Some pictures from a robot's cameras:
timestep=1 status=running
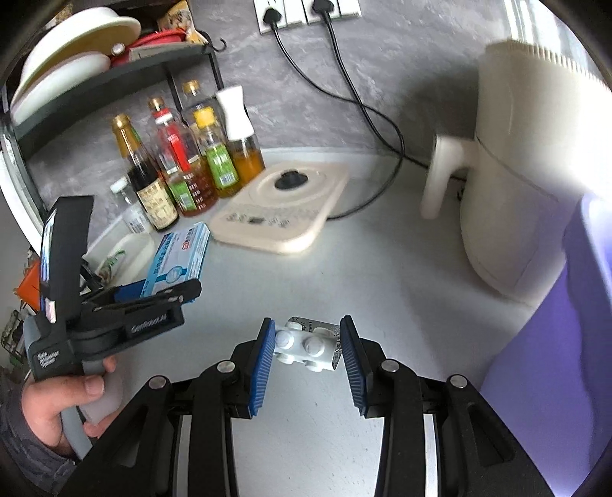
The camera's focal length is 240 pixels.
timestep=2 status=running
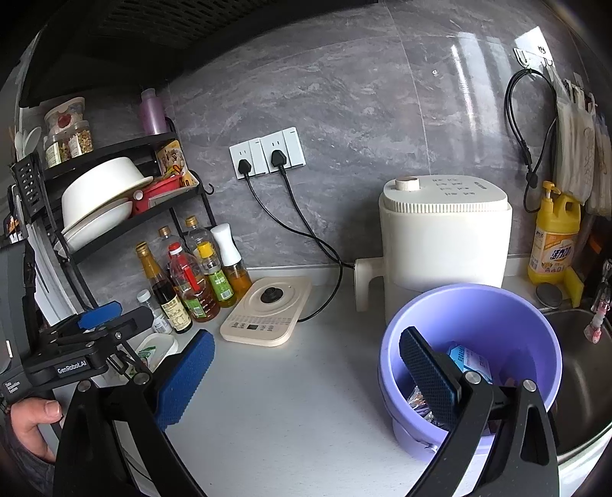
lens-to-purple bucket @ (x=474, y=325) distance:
9 in.
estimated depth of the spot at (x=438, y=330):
10 in.
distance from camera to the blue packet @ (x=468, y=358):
9 in.
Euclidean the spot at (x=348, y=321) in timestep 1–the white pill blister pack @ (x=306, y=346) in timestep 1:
1 in.
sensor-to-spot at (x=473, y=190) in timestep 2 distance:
10 in.
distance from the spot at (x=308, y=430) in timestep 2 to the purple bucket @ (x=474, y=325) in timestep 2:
11 in.
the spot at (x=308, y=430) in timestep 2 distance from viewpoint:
11 in.
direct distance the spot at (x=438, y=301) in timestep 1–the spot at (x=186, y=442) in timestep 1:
11 in.
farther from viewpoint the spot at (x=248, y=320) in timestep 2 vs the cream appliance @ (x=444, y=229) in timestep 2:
The spot at (x=248, y=320) in timestep 2.
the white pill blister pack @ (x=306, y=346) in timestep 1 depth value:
5 in.
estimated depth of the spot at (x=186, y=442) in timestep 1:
6 in.
